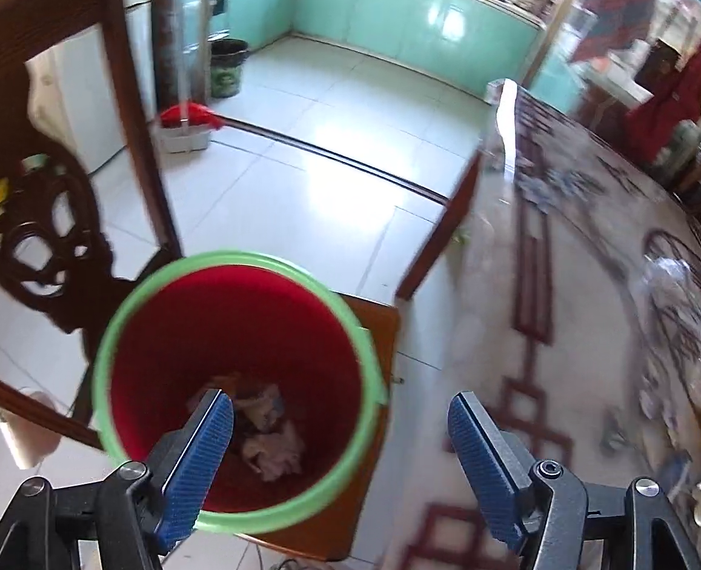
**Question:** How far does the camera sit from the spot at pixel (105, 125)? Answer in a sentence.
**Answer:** Judging by eye, the spot at pixel (105, 125) is 115.7cm from the camera.

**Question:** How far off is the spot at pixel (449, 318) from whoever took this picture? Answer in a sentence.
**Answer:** The z-distance from the camera to the spot at pixel (449, 318) is 116.0cm.

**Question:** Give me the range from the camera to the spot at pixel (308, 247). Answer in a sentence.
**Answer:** Along the camera's viewing axis, the spot at pixel (308, 247) is 122.1cm out.

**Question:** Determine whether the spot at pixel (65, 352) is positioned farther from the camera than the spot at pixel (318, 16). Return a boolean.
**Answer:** false

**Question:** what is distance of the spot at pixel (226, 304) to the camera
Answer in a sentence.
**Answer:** Along the camera's viewing axis, the spot at pixel (226, 304) is 36.7cm out.

